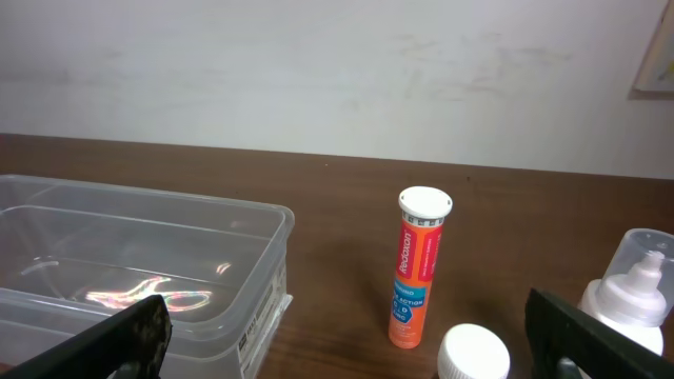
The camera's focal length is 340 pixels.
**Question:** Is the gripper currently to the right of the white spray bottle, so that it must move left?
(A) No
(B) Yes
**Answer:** (A)

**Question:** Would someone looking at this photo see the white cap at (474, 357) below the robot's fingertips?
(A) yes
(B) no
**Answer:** (A)

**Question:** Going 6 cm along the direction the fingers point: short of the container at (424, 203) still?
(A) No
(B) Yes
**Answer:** (B)

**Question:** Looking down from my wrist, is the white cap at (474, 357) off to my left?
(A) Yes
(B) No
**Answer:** (B)

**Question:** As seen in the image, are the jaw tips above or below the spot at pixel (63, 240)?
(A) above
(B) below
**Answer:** (B)

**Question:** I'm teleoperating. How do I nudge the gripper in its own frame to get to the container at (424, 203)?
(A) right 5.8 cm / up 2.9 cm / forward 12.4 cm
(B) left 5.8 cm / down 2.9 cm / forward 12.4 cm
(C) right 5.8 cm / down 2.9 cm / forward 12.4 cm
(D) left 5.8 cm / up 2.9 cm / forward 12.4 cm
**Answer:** (C)

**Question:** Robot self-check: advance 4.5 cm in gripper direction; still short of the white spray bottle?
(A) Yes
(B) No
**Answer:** (A)

